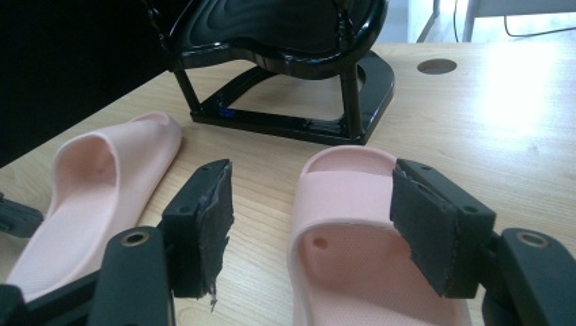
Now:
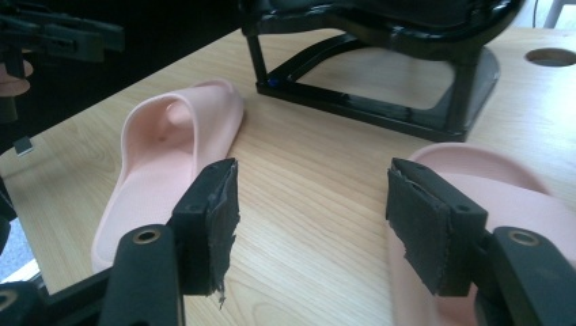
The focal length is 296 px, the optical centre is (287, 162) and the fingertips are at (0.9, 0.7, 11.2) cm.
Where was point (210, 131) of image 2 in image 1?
[137, 164]
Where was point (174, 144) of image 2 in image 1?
[107, 177]
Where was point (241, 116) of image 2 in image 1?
[177, 144]
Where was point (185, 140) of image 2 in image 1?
[111, 174]
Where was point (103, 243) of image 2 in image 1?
[20, 279]
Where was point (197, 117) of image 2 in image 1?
[119, 152]
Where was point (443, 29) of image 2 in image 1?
[321, 54]
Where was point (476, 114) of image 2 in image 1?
[374, 120]
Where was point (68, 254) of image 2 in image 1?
out of view
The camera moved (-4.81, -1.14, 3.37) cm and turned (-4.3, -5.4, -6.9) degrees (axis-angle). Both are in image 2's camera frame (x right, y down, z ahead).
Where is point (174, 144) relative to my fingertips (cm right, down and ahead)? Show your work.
In image 1: (107, 177)
Lens distortion: small, but the point shifts too little to triangulate reliably
Depth by eye ≈ 31.2 cm
Right of the camera = (x - centre x) · depth / focal length = (174 - 287) · 31.2 / 296 = -11.9 cm
Down from the camera = (y - centre y) · depth / focal length = (144 - 162) · 31.2 / 296 = -1.9 cm
Offset = (right, down, depth) - fingertips = (-11.9, -1.9, 31.2) - (0.9, 0.7, 11.2) = (-12.8, -2.6, 20.0) cm
Between the fingers? no
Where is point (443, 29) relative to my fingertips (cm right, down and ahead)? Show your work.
In image 1: (321, 54)
Lens distortion: small
With the camera's turn undone = (321, 54) rotated by (4.3, 5.4, 6.9) degrees = (366, 33)
Shift in x = 366 - 443 = -77 px
Pixels from centre = 366 - 287 = 79 px
Depth = (focal length · move right - pixels from centre · move ahead) / shift = (296 · (-4.81) - 79 · 3.37) / (-77) = (-1423.76 - 266.23) / (-77) = -1689.99 / (-77) = 21.9 cm
Right of the camera ≈ 11.7 cm
Down from the camera ≈ -10.0 cm
Offset = (right, down, depth) - fingertips = (11.7, -10.0, 21.9) - (0.9, 0.7, 11.2) = (10.8, -10.7, 10.7) cm
Between the fingers? no
